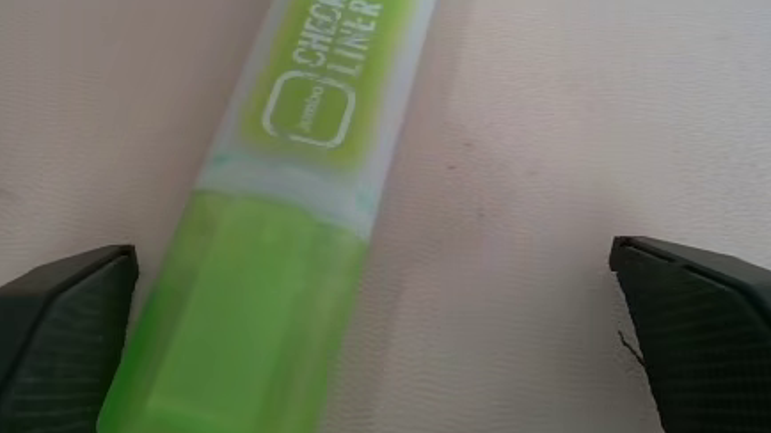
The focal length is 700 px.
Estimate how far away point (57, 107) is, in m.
0.111
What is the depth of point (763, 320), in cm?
6.9
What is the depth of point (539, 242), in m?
0.105
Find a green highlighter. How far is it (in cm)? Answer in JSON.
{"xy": [222, 380], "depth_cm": 8.1}
